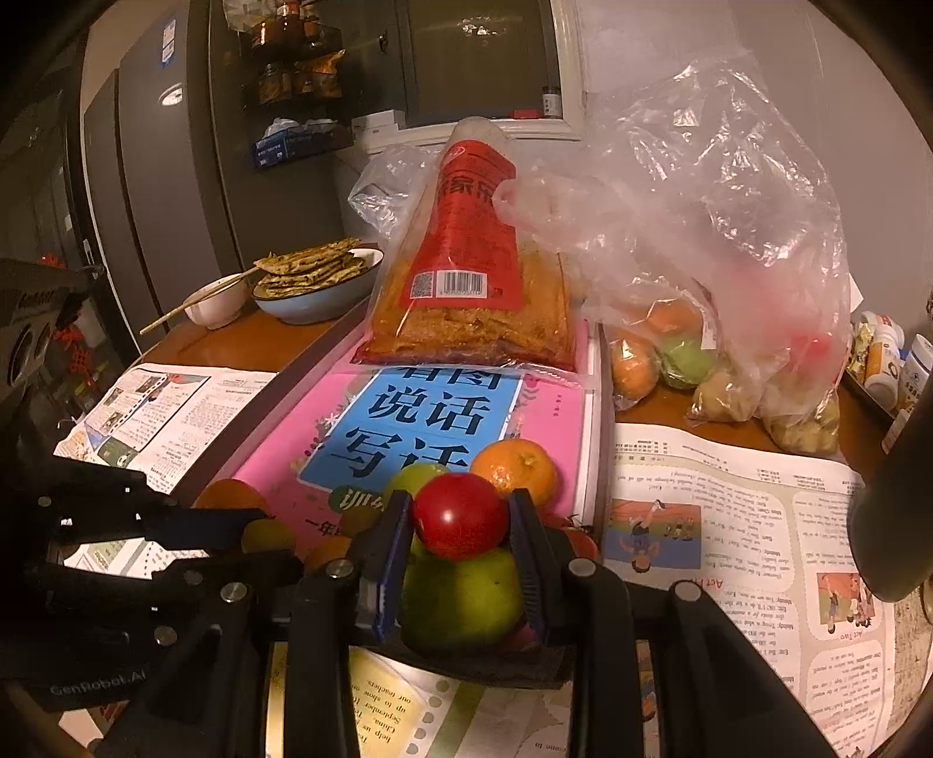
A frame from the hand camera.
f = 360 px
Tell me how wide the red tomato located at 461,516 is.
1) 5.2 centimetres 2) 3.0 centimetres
2)

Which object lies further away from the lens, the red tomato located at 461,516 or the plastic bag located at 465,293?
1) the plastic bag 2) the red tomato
1)

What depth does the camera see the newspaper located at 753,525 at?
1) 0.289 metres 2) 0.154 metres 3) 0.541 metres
2)

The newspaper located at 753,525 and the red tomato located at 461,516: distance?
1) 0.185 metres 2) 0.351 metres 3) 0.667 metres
1)

